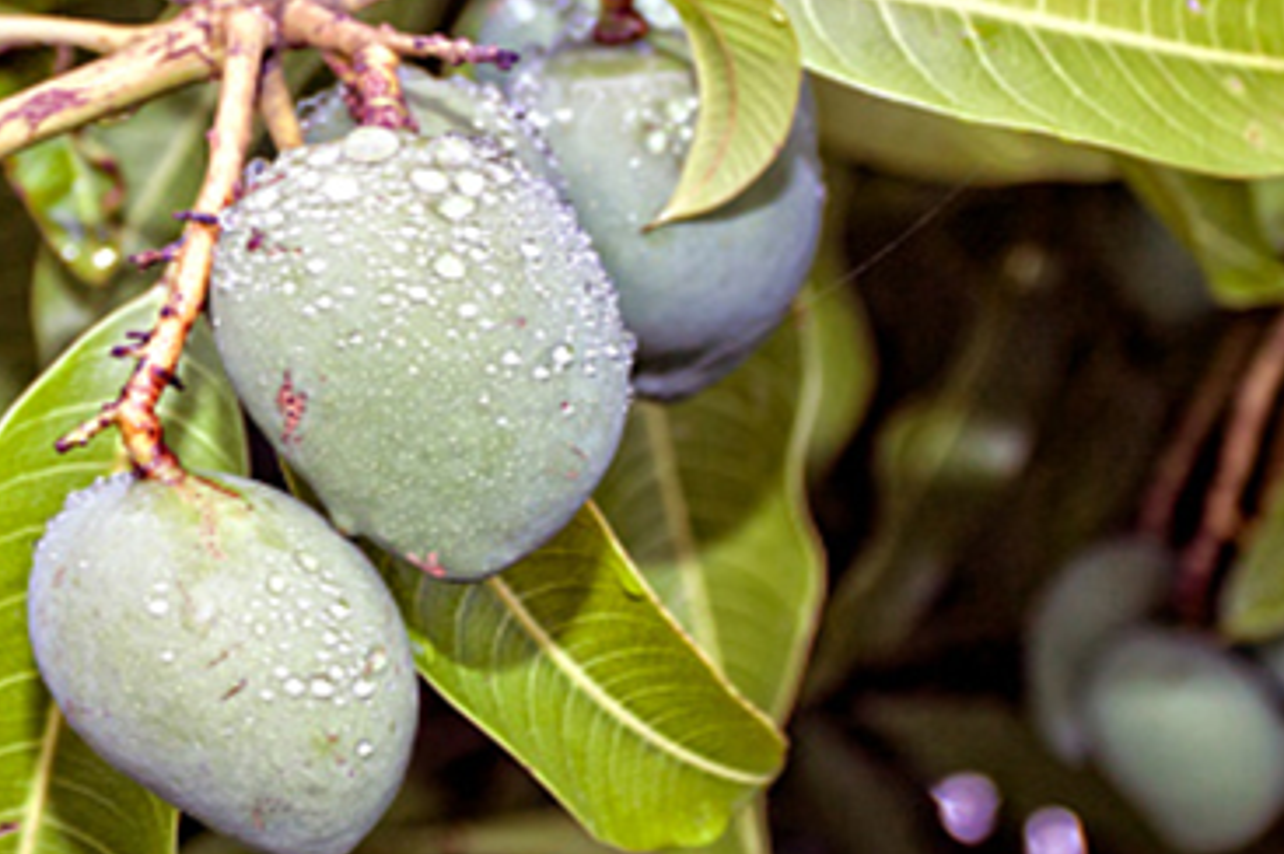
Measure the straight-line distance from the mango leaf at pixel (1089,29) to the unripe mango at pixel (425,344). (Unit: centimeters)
It's about 18.9 centimeters.
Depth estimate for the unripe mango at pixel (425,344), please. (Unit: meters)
I'd say 0.626 meters.
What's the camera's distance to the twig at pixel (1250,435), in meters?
I'd estimate 1.173 meters.
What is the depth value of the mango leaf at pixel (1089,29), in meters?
Roughly 0.733 meters.
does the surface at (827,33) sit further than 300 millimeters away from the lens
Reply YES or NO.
YES
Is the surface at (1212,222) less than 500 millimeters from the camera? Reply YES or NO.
NO
